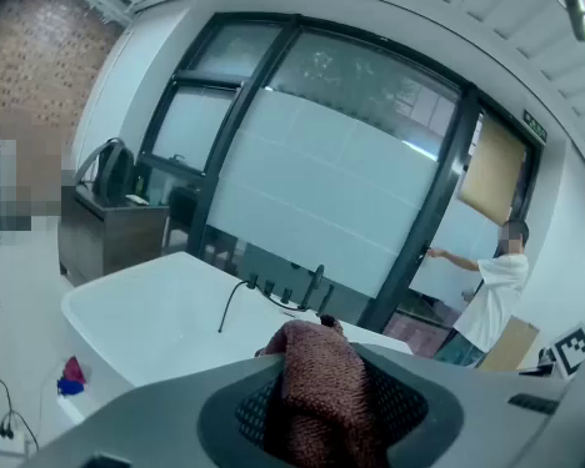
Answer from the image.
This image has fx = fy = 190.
(1) how about the cloth at 324,402, is it farther than 0.035m from the camera
(a) Yes (b) No
Solution: (a)
(2) I'd like to know the distance between the cloth at 324,402 and point 356,237.
(a) 0.9m (b) 1.4m
Solution: (b)
(3) Looking at this photo, what's the depth of point 453,227?
(a) 1.2m (b) 2.5m
Solution: (a)
(4) Depth reading at point 293,216?
(a) 2.1m (b) 1.4m
Solution: (b)
(5) Would you say point 356,237 lies more than 0.6m from where the camera is?
(a) No (b) Yes
Solution: (b)
(6) Give me the range from the camera to point 310,157.
(a) 0.8m (b) 1.3m
Solution: (b)
(7) Point 416,95 — depth?
(a) 4.5m (b) 0.6m (c) 2.3m (d) 1.1m
Solution: (d)
(8) Camera-to-point 371,110 range?
(a) 1.2m (b) 0.6m
Solution: (a)
